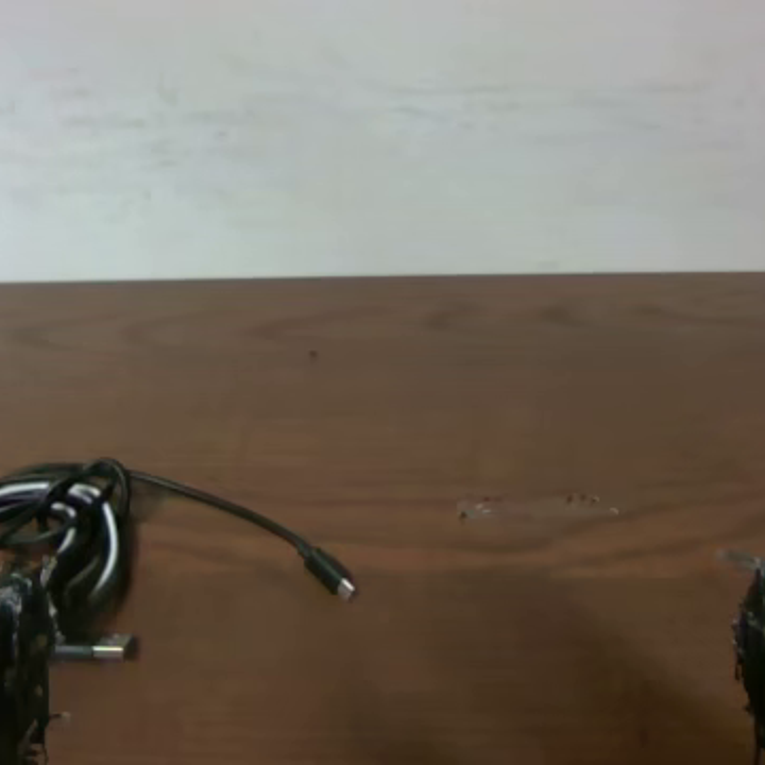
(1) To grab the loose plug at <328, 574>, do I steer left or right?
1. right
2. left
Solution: 2. left
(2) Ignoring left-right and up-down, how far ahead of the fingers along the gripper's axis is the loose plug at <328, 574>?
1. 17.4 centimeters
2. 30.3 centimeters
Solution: 1. 17.4 centimeters
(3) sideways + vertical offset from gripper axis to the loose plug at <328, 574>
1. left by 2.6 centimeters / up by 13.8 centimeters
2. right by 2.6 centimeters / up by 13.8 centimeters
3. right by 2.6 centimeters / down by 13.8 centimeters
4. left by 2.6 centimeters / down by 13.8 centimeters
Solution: 4. left by 2.6 centimeters / down by 13.8 centimeters
